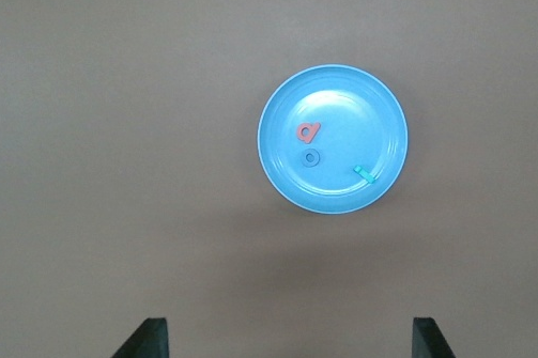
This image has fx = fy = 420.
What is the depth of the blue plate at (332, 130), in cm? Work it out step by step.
Physical size ≈ 19.5 cm
Edges: (332, 65), (332, 213)
Size in pixels = 213 - 65 = 148 px
Depth = focal length · physical size / size in pixels = 420 · 19.5 / 148 = 55.3 cm
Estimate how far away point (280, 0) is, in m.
0.545
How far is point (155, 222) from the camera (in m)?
0.587
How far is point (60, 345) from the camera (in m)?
0.614
